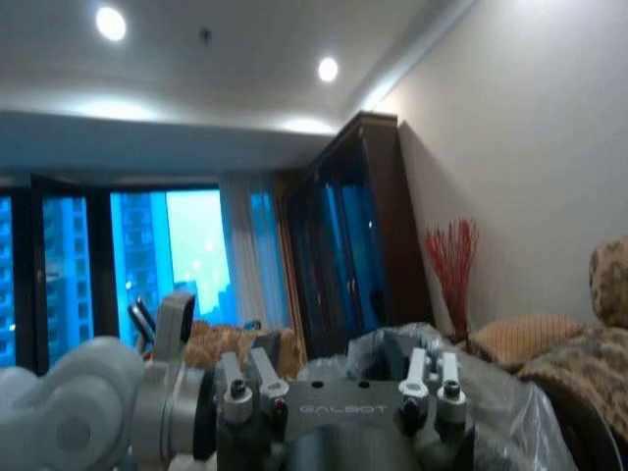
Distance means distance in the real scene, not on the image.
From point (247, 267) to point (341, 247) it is 1.30 m.
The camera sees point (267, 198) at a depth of 4.03 m.
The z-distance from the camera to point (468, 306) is 2.38 m.
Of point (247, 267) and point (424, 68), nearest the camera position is point (424, 68).
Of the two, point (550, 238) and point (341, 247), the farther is point (341, 247).
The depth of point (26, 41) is 2.00 m.
